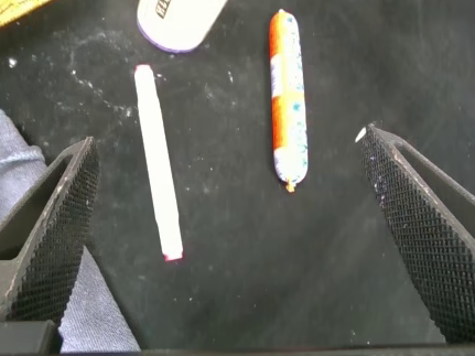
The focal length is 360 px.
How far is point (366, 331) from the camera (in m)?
0.29
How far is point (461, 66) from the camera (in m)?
0.45
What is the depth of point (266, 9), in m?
0.36
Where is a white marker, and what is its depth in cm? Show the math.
Pixel: (148, 101)
Edges: (142, 65), (173, 259)
Size in pixels = √((173 − 142)² + (259 − 65)²) = 196 px
Actual size ≈ 15.5 cm
Distance from the camera = focal length × actual size / size in pixels = 360 × 15.5 / 196 = 28.5 cm
